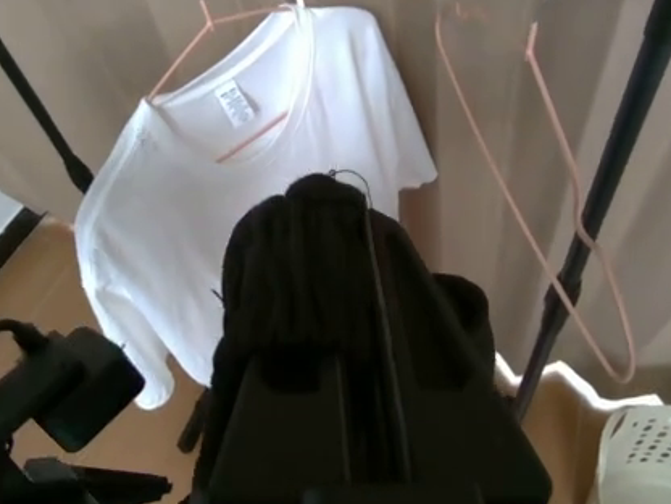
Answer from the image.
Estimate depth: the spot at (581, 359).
Approximately 128.6 cm.
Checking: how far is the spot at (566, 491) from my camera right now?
Approximately 121.3 cm.
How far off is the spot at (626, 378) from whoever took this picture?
Approximately 117.7 cm.
